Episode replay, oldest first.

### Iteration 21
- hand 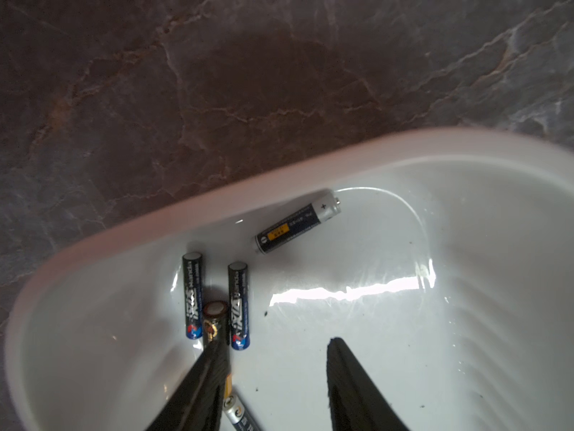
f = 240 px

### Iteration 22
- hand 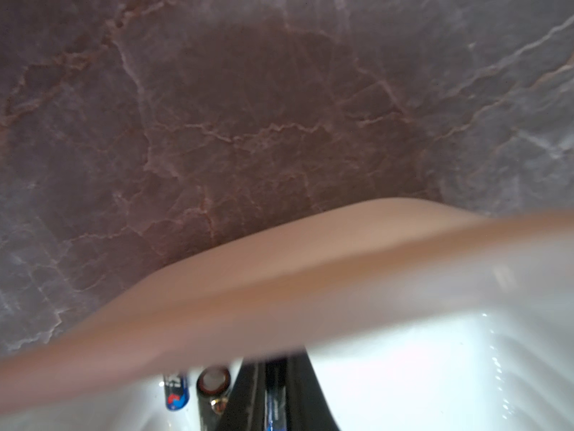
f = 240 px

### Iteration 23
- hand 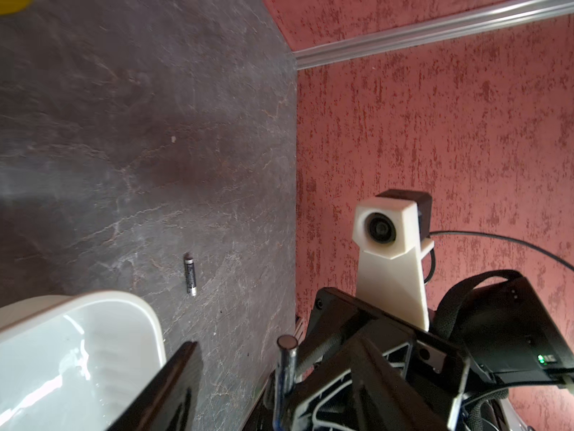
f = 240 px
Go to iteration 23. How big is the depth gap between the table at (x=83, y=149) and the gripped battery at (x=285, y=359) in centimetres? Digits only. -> 7
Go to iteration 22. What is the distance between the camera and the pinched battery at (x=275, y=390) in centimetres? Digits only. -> 8

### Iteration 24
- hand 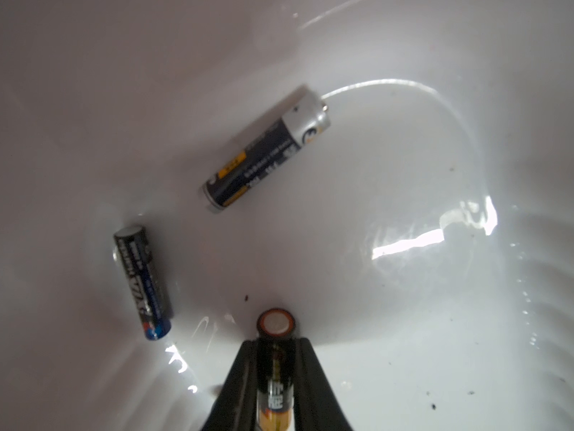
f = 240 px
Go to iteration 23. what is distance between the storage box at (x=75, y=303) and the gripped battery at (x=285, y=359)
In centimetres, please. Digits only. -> 11
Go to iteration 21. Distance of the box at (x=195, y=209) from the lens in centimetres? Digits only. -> 5

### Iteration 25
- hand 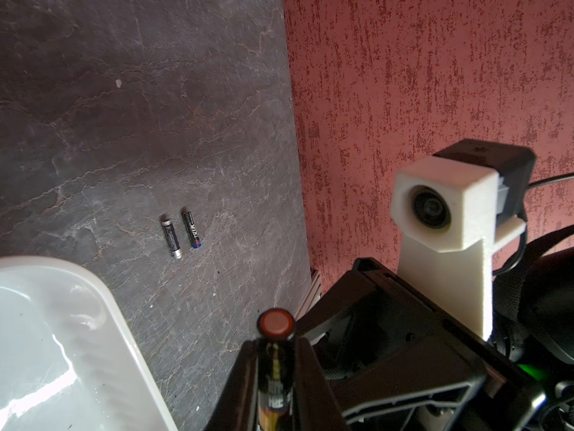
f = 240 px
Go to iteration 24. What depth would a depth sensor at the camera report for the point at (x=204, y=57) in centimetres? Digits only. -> 7
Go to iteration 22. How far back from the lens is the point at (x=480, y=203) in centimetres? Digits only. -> 8
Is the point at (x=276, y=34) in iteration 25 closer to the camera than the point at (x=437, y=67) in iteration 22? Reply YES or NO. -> NO.
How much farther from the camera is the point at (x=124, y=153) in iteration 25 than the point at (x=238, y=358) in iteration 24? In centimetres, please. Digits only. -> 13
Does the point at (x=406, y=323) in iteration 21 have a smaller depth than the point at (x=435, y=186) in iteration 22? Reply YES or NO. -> NO.
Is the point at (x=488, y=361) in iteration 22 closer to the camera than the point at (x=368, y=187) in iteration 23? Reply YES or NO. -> YES.
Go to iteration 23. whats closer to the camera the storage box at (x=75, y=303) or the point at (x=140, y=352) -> storage box at (x=75, y=303)
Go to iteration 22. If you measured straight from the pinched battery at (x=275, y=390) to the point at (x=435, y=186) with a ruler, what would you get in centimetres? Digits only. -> 8
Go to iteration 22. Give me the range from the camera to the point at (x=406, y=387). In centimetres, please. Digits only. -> 10
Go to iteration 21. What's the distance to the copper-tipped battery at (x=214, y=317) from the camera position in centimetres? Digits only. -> 12
